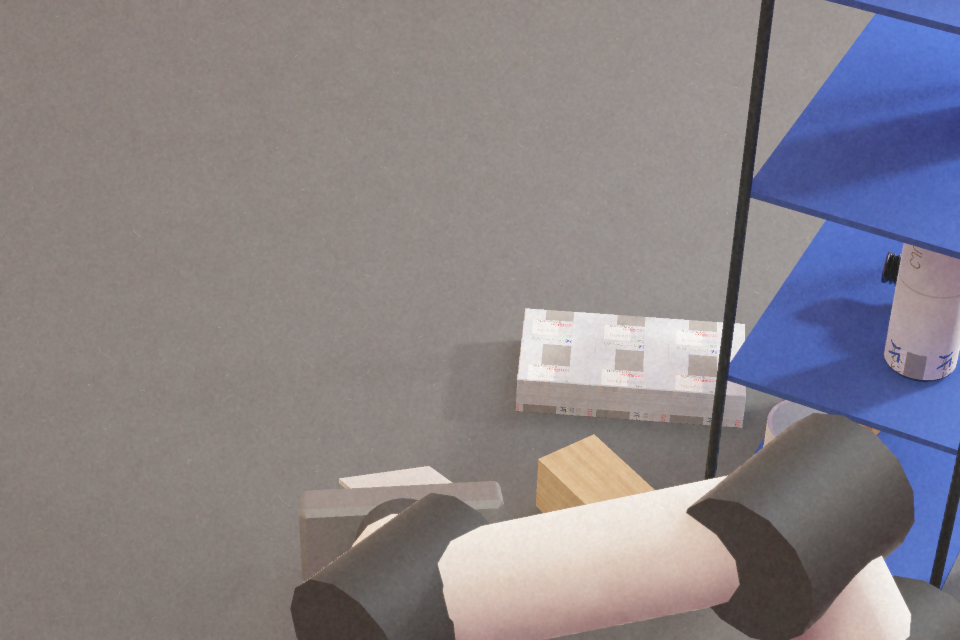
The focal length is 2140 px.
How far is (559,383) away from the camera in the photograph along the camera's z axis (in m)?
1.77

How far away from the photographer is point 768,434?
1.66m

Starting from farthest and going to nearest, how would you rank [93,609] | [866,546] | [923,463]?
[923,463], [93,609], [866,546]

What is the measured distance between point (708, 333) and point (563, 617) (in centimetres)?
58.1

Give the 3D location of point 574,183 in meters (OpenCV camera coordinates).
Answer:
(0.091, -0.132, 2.062)

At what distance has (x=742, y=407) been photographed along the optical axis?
1.77 meters

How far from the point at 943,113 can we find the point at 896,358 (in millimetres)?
181

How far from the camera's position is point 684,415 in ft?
5.83

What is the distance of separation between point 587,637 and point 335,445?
0.29 metres

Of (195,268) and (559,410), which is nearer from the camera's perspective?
(559,410)

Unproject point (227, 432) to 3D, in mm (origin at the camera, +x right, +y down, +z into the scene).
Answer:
(-208, 93, 1761)

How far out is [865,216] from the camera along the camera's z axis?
1448 millimetres

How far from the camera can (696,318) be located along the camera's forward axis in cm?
189.8

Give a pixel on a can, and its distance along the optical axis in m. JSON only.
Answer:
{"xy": [925, 316], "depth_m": 1.528}

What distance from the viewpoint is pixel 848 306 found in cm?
163.8

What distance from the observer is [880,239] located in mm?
1710

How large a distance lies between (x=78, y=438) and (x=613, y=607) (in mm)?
626

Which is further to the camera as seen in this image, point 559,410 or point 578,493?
point 559,410
